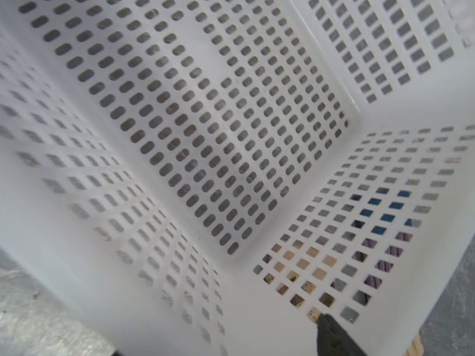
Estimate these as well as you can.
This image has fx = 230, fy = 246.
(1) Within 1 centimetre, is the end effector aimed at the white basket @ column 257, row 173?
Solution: nope
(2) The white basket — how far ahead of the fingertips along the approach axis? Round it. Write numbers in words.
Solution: twelve centimetres
